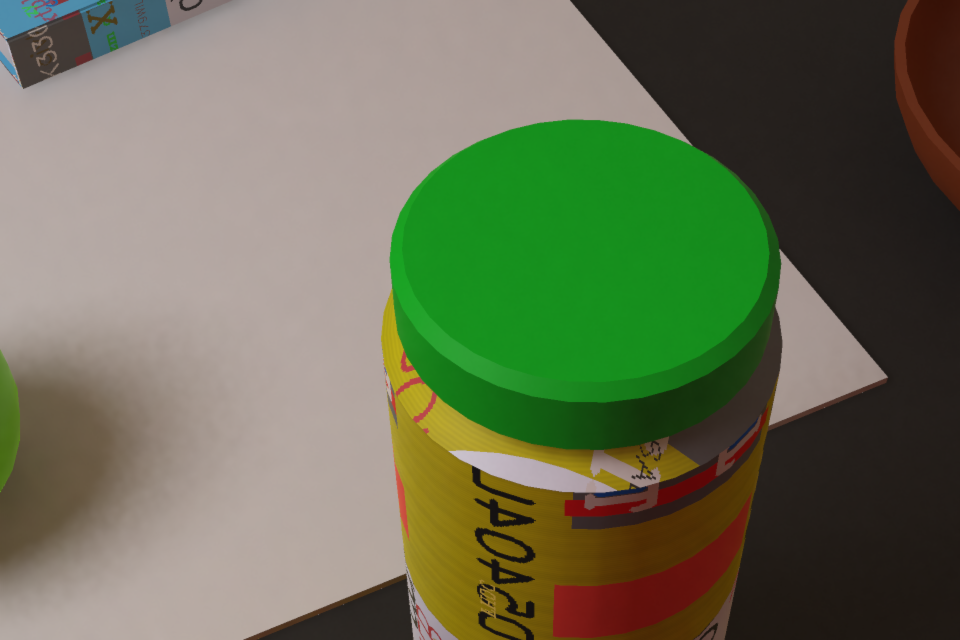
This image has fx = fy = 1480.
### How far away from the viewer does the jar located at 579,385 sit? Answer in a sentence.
From where the picture was taken, the jar located at 579,385 is about 20.4 cm away.

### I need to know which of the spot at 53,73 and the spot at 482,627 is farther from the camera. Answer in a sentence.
Of the spot at 53,73 and the spot at 482,627, the camera is farther from the spot at 53,73.

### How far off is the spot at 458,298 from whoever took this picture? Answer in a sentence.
The picture puts the spot at 458,298 at a depth of 21.5 cm.

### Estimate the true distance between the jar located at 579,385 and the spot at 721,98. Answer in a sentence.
The actual distance between the jar located at 579,385 and the spot at 721,98 is close to 29.3 cm.

